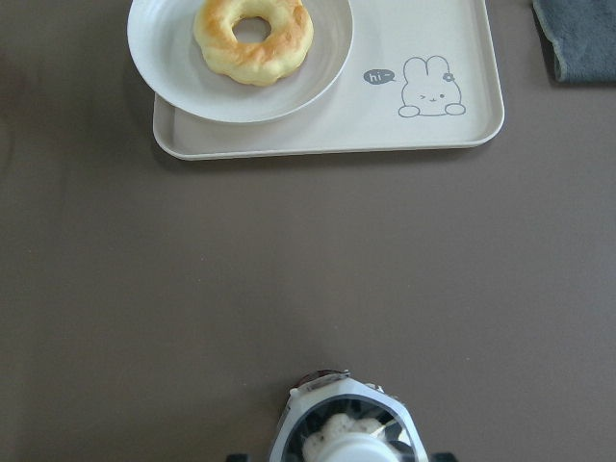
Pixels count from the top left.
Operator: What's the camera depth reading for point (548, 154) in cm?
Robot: about 38.7 centimetres
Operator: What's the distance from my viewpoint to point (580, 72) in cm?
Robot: about 39.6 centimetres
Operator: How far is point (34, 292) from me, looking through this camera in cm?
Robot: about 36.7 centimetres
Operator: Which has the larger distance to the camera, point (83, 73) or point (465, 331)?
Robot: point (83, 73)
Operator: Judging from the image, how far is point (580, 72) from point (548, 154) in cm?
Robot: about 8.3 centimetres
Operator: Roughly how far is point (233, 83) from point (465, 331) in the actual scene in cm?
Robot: about 29.0 centimetres
